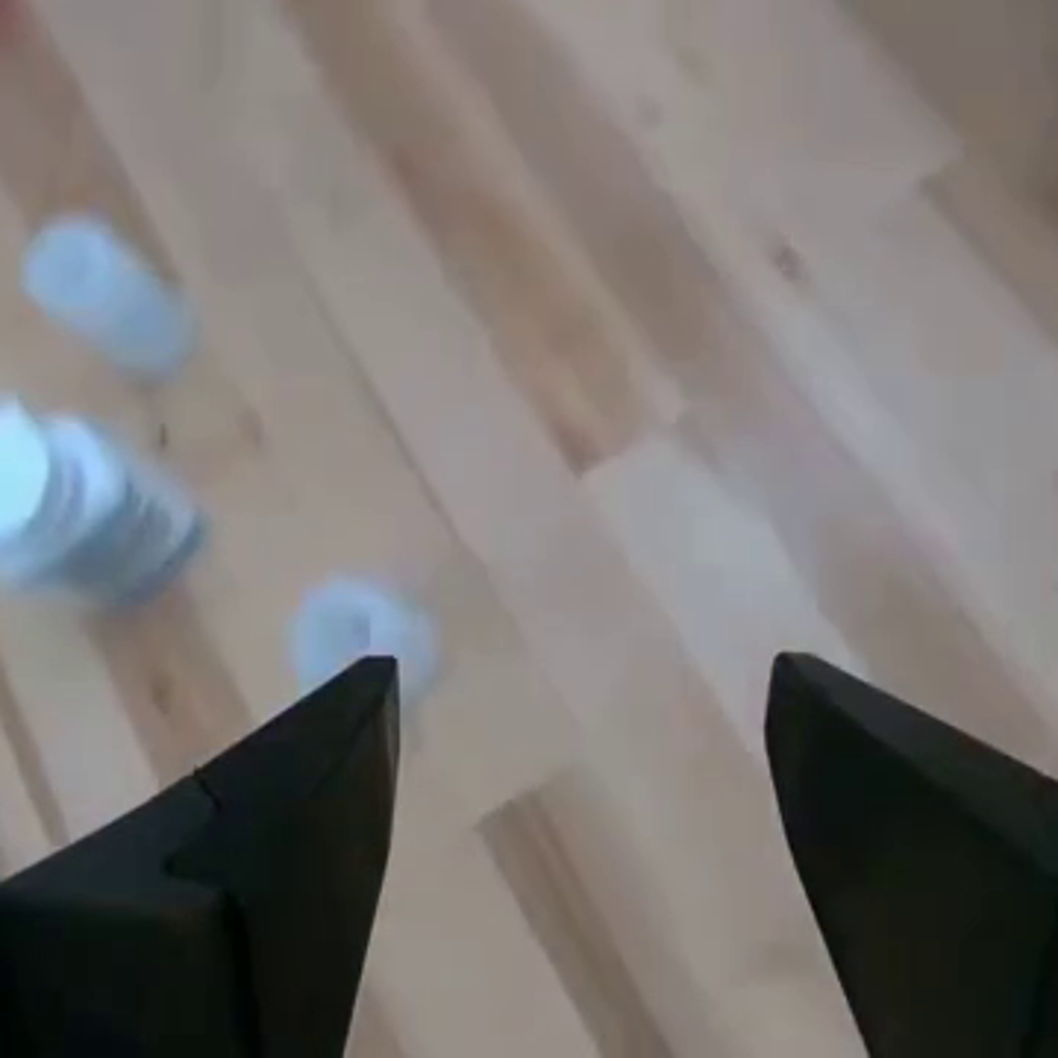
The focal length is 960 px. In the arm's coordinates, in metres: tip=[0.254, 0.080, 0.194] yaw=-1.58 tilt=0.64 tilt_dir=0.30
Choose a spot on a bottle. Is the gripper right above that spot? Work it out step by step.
Bottle: at (72, 518)
Going straight down, the gripper lands at: (676, 749)
Offset right in the image: about -0.171 m
Offset up in the image: about 0.064 m
Image right, in the arm's axes = (cos(yaw), sin(yaw)) = (cos(-1.58), sin(-1.58)) = (-0.009, -1.000)
Image up, in the arm's axes = (-sin(yaw), cos(yaw)) = (1.000, -0.009)
Move = offset right * image right + offset up * image up = -0.171 * (-0.009, -1.000) + 0.064 * (1.000, -0.009) = (0.066, 0.170) m
Goal = tip + move = (0.254, 0.080) + (0.066, 0.170) = (0.320, 0.250) m
Distance to move = sqrt(0.066^2 + 0.170^2) = 0.182 m
Lined up (within 0.02 m)? 0.182 >= 0.02, so no
